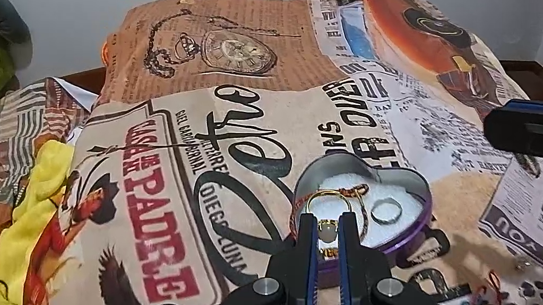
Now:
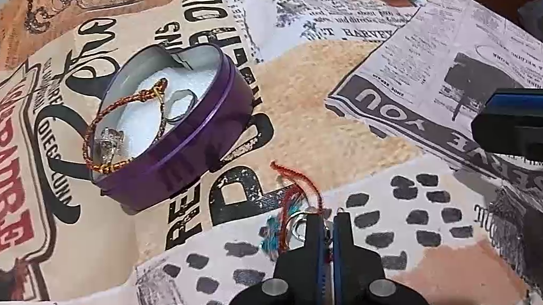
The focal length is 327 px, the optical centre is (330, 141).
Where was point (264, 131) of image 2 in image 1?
[443, 243]
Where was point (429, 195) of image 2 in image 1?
[541, 295]
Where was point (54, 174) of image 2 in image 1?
[222, 239]
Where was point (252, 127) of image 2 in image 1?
[433, 239]
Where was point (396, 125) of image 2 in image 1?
[520, 246]
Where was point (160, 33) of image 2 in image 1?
[324, 130]
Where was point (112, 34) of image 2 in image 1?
[259, 110]
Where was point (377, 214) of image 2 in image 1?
[514, 304]
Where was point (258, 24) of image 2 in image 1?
[405, 139]
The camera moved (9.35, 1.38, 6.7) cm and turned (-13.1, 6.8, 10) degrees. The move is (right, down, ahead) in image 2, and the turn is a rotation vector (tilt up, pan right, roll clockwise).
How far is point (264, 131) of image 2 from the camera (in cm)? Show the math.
Same point in image 1: (443, 243)
Lens distortion: too large to triangulate
Estimated depth ≈ 16.3 cm
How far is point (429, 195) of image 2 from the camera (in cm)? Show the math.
Same point in image 1: (541, 295)
Lens distortion: too large to triangulate
Estimated depth ≈ 14.3 cm
